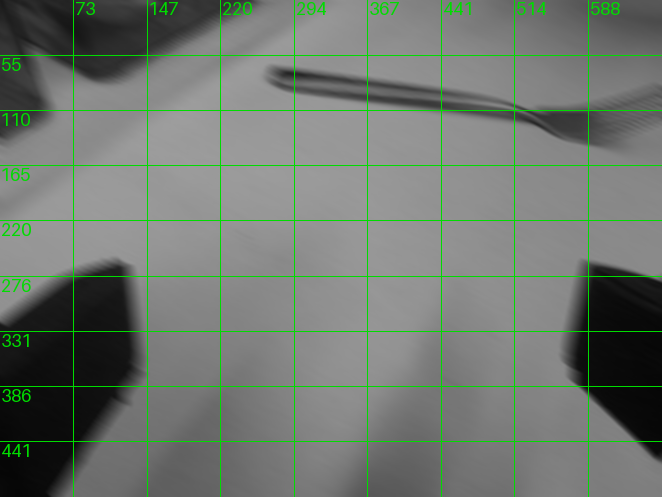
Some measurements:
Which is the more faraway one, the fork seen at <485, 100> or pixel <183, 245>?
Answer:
fork seen at <485, 100>
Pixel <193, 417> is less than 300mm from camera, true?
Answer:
Yes.
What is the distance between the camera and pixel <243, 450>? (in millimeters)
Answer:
115
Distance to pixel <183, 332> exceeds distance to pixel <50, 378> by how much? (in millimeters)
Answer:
71
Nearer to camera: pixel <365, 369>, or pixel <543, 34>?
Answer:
pixel <365, 369>
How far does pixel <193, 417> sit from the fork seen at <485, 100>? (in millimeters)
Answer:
193
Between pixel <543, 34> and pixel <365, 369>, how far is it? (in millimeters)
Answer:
265
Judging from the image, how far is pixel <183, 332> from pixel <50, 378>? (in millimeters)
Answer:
72
